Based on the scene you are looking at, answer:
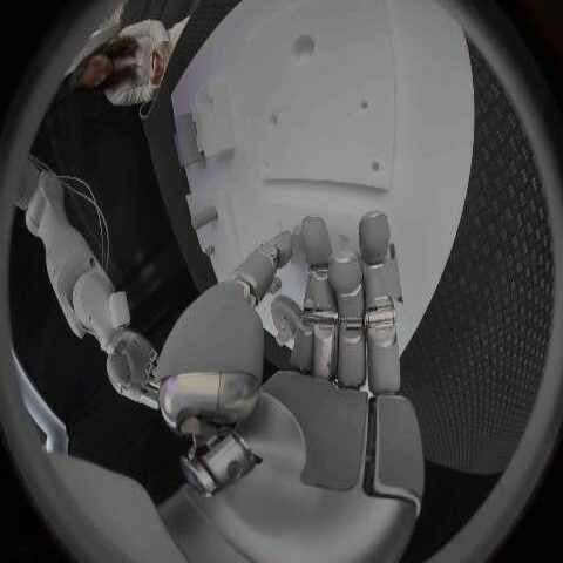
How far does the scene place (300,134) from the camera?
0.099 metres

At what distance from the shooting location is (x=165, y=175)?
342 mm

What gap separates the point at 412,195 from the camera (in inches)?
3.08

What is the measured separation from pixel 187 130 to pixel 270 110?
0.135 m

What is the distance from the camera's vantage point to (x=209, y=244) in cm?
28.2

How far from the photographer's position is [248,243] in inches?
8.46

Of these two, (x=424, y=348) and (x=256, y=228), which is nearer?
(x=424, y=348)

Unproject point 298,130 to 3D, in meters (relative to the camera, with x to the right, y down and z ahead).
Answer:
(0.010, -0.087, 0.098)

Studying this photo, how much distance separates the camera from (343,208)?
0.366 feet

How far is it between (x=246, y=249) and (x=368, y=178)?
0.576 ft

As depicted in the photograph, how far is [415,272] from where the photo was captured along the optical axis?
0.098m

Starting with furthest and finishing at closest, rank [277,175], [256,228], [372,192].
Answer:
[256,228], [277,175], [372,192]

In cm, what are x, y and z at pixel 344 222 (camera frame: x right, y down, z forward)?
(4.4, -3.5, 11.3)

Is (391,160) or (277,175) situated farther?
(277,175)

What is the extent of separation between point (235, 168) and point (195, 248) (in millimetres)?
316

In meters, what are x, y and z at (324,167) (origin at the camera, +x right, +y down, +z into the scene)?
(0.028, -0.063, 0.101)

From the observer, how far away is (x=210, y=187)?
213mm

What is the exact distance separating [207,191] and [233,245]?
0.090m

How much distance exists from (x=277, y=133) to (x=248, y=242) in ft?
0.411

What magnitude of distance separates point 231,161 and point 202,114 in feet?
0.210

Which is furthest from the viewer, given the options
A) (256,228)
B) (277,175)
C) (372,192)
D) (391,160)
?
(256,228)

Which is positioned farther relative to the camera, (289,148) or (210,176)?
(210,176)

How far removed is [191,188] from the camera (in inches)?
10.23
